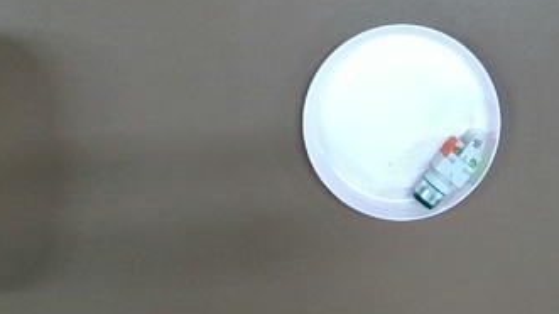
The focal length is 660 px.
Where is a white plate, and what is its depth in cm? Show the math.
Position in the image: (399, 90)
Endpoints: (333, 191), (470, 55)
Span in pixels = √((470 − 333)² + (191 − 55)²) = 193 px
Actual span ≈ 18.2 cm
Distance from the camera = focal length × actual span / span in pixels = 660 × 18.2 / 193 = 62.2 cm
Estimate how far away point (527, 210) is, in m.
0.63
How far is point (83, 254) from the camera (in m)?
0.65
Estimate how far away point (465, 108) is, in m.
0.62
